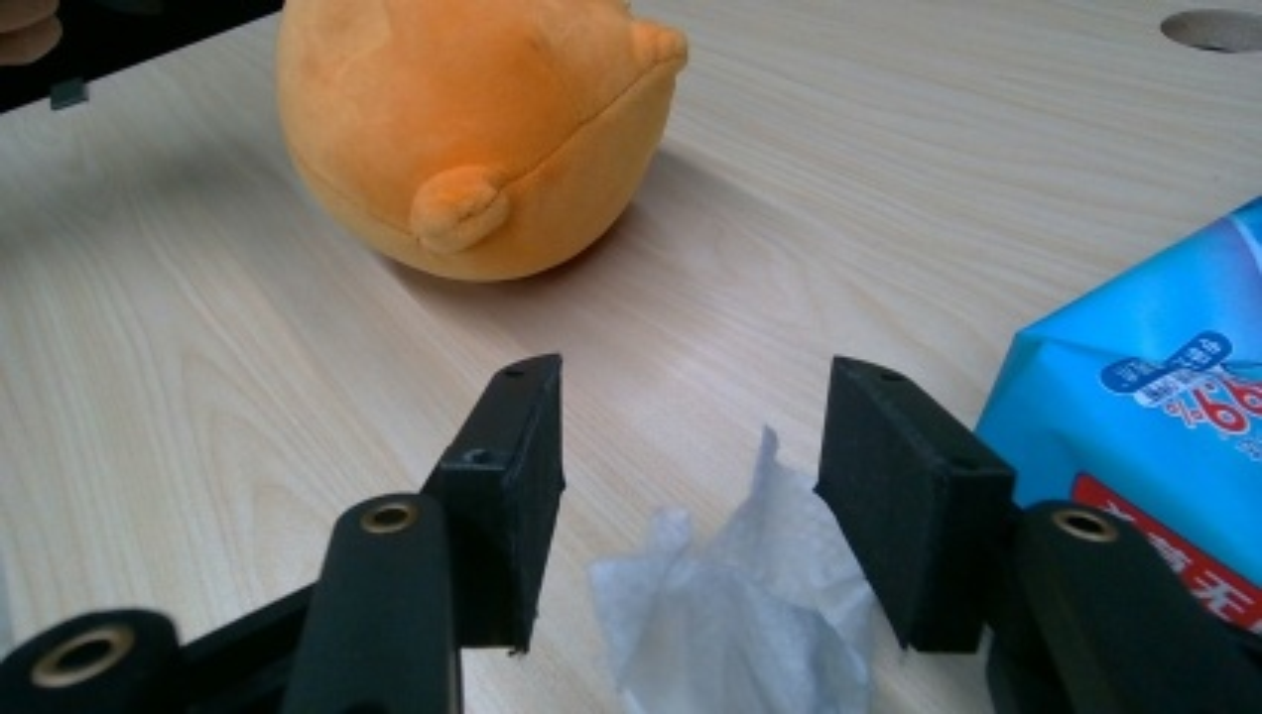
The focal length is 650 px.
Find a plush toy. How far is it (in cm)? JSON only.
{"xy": [477, 135], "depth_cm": 18.5}
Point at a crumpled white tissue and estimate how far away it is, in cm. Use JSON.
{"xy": [745, 593], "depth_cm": 15.2}
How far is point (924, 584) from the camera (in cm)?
7.2
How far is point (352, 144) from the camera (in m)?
0.191
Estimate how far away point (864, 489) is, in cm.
8.8
